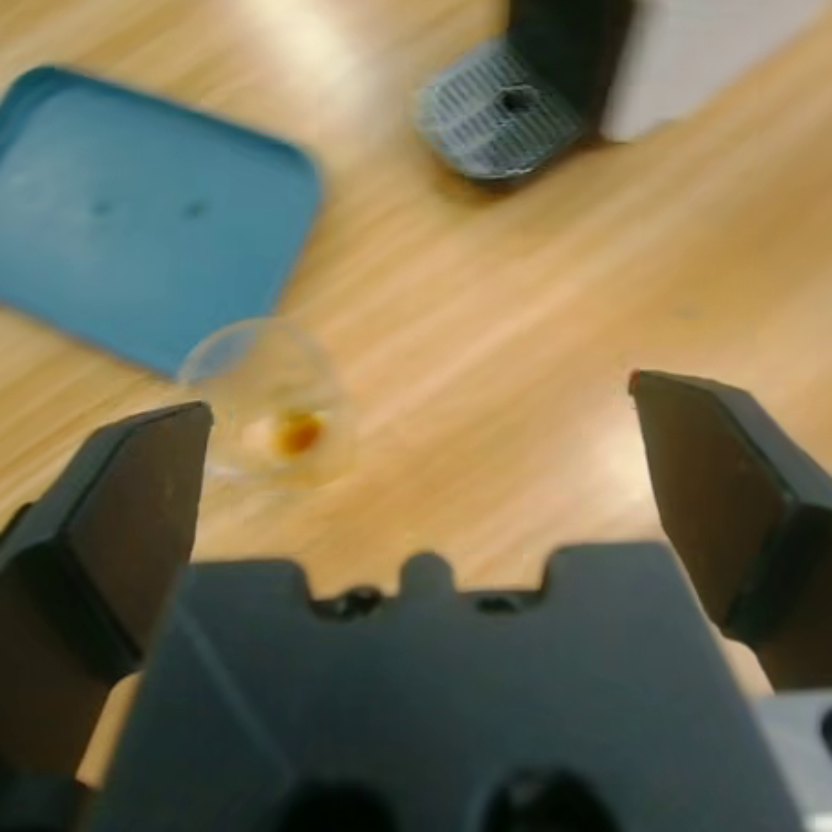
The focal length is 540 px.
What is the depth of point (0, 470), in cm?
32.2
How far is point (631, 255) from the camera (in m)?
0.327
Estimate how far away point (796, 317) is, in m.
0.313
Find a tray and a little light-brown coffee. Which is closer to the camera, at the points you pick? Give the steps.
Tray: at (121, 214), depth ~ 34.8 cm
Little light-brown coffee: at (297, 432), depth ~ 31.6 cm
Comparison: 31.6 < 34.8
Closer: little light-brown coffee
